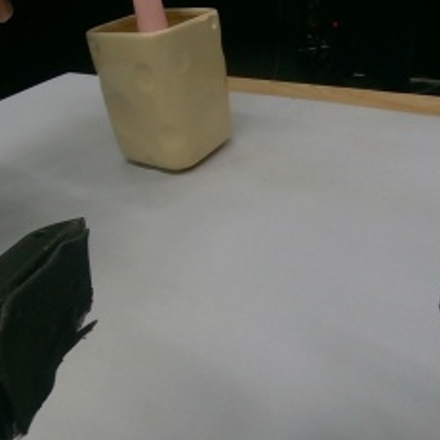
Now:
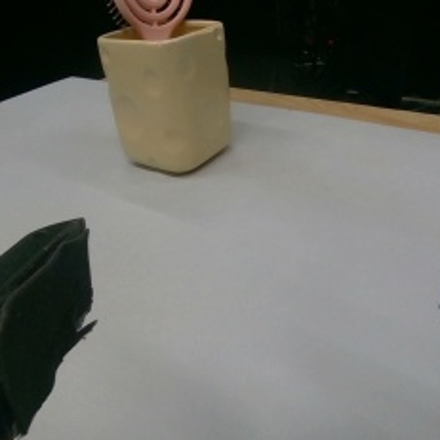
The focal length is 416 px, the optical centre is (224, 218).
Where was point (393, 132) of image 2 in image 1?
[402, 118]
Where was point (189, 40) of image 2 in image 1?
[182, 30]
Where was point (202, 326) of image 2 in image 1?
[202, 337]
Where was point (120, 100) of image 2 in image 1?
[113, 96]
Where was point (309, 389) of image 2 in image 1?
[317, 405]
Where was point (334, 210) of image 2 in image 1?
[341, 205]
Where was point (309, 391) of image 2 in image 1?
[317, 407]
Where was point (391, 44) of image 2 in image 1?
[397, 24]
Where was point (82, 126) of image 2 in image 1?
[79, 124]
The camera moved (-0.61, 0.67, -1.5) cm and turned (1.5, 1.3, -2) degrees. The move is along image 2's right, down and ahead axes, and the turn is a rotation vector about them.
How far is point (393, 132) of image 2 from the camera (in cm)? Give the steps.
Match in image 1: (402, 118)
Lens distortion: small
With the camera's turn undone = (402, 118) rotated by (-1.5, -1.3, 2) degrees = (393, 136)
Disparity in y = 136 - 132 = 4 px, too small to triangulate
Estimated depth ≈ 39.5 cm
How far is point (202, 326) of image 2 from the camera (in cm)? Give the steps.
Match in image 1: (202, 337)
Lens distortion: small
With the camera's turn undone = (202, 337) rotated by (-1.5, -1.3, 2) degrees = (188, 348)
Disparity in y = 348 - 326 = 22 px
Pixels from centre = 348 - 218 = 130 px
Depth = (focal length · move down - pixels from centre · move ahead) / disparity = (416 · 0.67 - 130 · (-1.5)) / 22 = (278.72 - (-195)) / 22 = 473.72 / 22 = 21.5 cm
